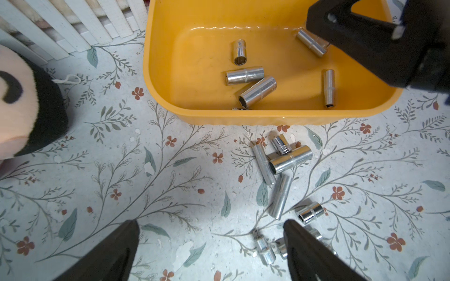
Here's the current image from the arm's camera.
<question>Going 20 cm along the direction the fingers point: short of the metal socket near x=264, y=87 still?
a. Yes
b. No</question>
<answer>b</answer>
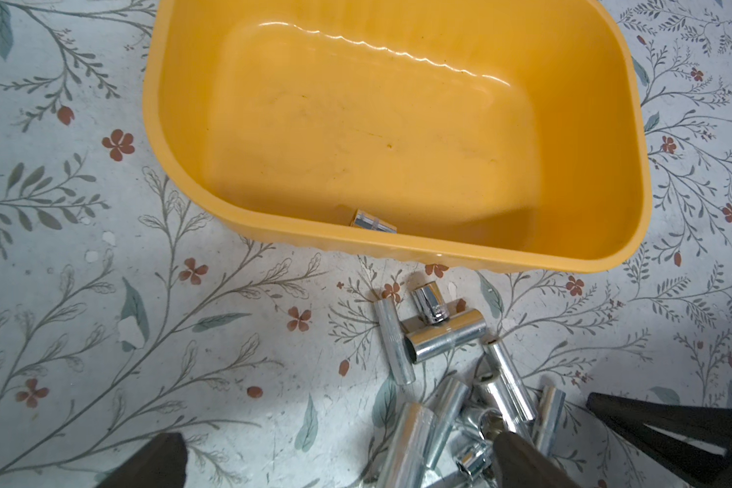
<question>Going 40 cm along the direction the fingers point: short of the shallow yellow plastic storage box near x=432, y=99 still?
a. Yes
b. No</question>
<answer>b</answer>
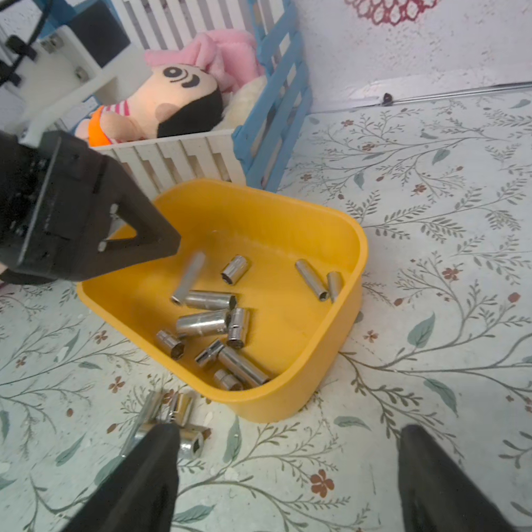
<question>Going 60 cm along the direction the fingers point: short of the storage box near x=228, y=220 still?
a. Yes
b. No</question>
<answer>b</answer>
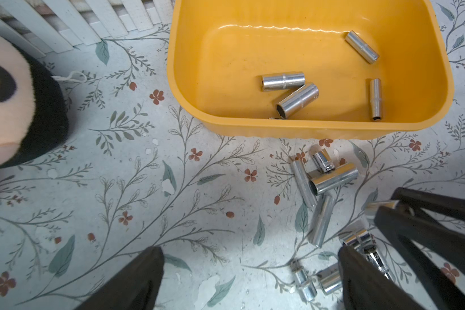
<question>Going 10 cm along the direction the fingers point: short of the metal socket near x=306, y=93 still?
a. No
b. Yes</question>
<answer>b</answer>
